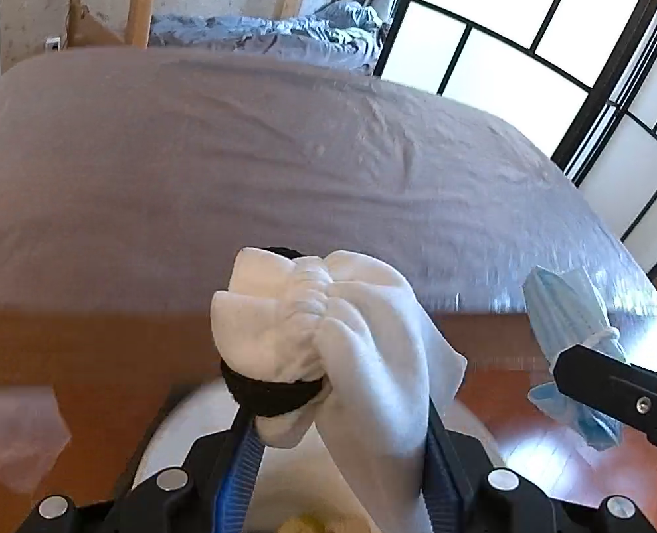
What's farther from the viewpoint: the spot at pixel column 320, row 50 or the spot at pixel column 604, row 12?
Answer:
spot at pixel column 320, row 50
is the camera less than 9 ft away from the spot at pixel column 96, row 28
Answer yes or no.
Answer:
Yes
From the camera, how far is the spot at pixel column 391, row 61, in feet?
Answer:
4.4
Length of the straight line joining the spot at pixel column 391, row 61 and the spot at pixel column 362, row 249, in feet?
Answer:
4.4
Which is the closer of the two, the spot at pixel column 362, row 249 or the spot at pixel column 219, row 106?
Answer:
spot at pixel column 362, row 249
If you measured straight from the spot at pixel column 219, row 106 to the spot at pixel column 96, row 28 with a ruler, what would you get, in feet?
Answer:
5.5
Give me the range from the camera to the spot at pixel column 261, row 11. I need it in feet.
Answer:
8.7
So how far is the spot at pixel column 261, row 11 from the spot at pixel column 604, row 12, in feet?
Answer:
8.3
